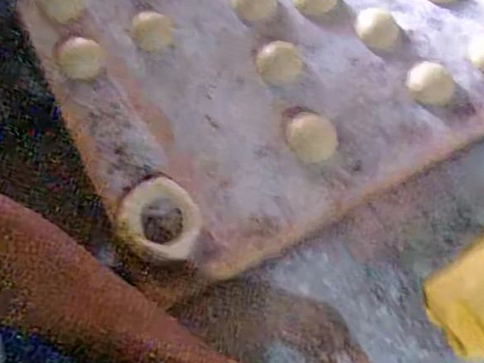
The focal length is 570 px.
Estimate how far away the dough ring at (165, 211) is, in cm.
54.0
